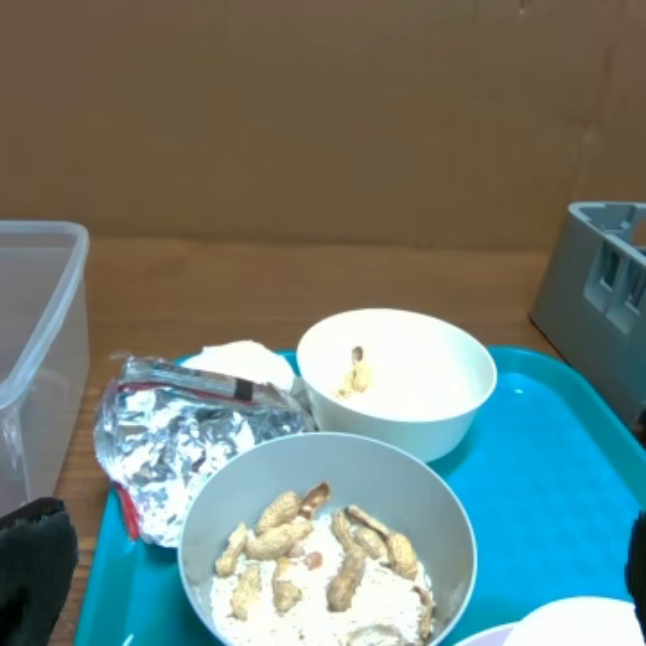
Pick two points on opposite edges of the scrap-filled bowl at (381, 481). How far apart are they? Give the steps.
True size ≈ 12.0 cm
Edges: (182, 539), (474, 539)
Apparent size = 474 − 182 = 292 px
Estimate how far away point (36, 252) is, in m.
0.35
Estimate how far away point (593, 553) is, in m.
0.30
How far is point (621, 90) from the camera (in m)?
0.58
